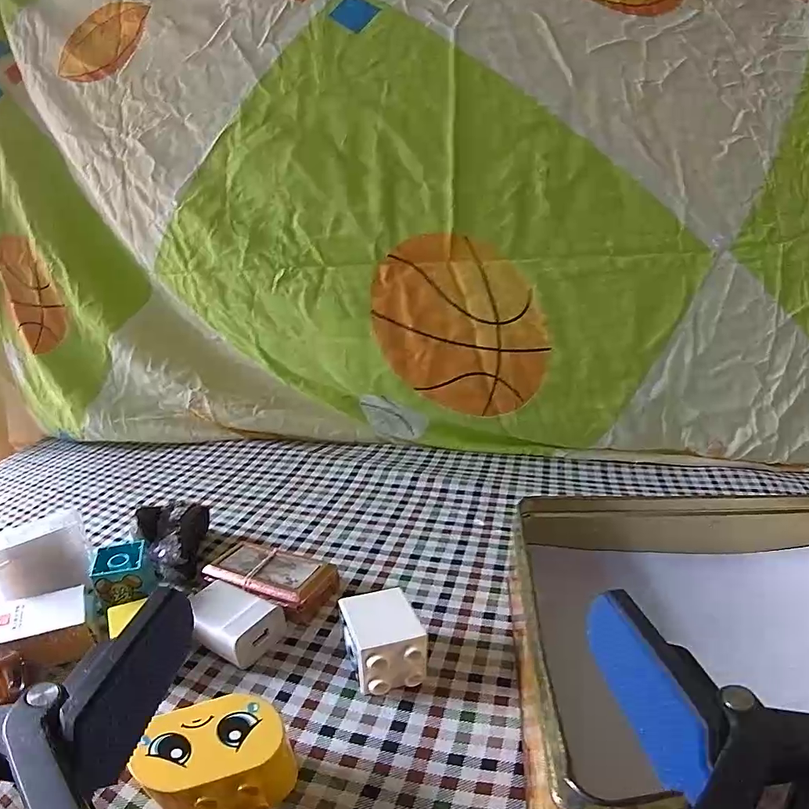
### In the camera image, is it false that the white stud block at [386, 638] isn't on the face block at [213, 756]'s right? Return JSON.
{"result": "yes"}

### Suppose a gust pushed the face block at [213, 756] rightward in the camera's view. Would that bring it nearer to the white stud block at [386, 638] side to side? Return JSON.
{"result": "yes"}

